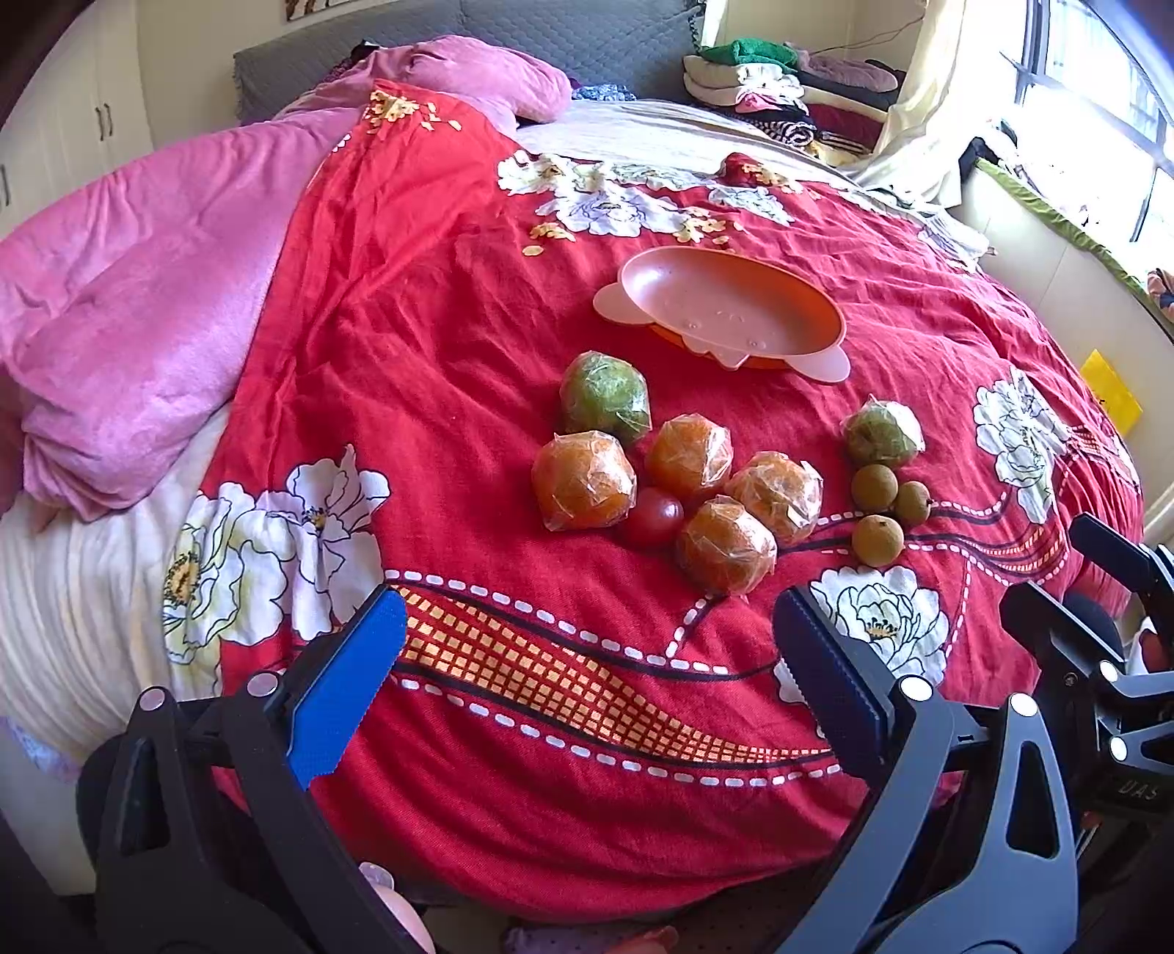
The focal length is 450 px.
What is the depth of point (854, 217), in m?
0.478
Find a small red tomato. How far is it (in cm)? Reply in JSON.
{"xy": [652, 517], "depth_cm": 18.7}
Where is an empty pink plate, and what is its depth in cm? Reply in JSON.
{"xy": [726, 309], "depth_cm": 29.9}
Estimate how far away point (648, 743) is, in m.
0.141
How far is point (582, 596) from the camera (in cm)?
16.9
